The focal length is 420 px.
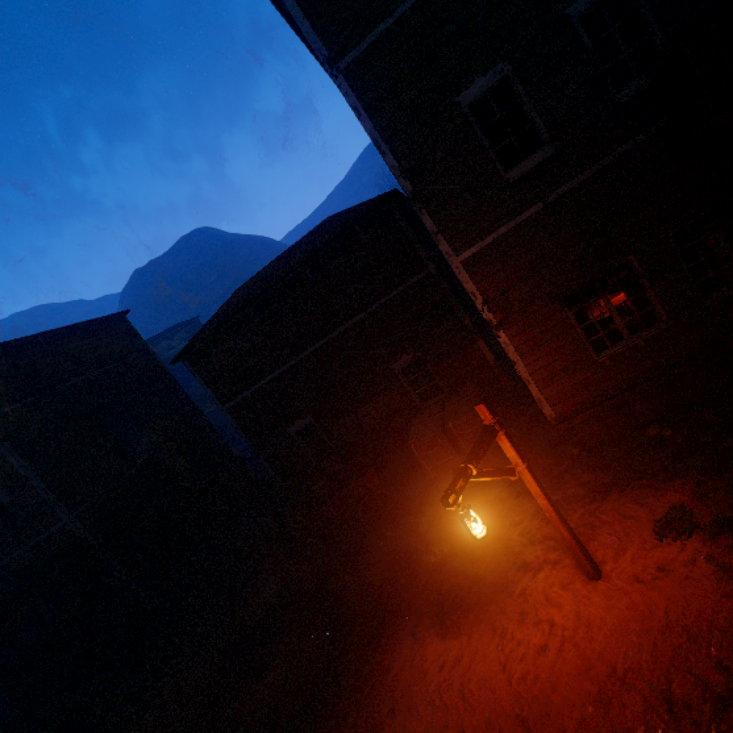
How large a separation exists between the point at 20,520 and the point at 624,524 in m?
17.4

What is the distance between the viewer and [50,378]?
15567 mm

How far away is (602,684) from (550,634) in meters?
0.97

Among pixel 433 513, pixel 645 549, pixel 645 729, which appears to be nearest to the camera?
pixel 645 729

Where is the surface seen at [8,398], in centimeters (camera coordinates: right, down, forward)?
(-1182, 106, 1404)

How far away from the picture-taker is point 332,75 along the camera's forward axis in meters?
7.55

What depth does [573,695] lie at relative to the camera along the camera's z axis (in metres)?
5.28

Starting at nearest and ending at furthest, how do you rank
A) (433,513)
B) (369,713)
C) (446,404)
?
(369,713) < (433,513) < (446,404)

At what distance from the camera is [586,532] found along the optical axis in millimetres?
7293

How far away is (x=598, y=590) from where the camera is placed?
6.26m

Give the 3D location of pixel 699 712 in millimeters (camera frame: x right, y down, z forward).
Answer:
(3533, 3672, 4418)

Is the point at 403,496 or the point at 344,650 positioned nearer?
the point at 344,650

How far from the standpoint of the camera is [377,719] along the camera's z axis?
6.65 m

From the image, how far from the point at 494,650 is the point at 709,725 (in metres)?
2.75

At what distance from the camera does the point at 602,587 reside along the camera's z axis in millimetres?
6259

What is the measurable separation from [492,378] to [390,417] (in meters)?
3.20

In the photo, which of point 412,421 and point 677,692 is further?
point 412,421

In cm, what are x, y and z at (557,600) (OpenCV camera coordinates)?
(298, 366, 653)

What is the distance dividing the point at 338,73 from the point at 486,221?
12.2ft

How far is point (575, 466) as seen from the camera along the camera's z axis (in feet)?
28.9

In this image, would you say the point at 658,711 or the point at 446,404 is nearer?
the point at 658,711

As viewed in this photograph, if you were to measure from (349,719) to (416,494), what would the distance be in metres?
5.74

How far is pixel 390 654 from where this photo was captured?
7598mm
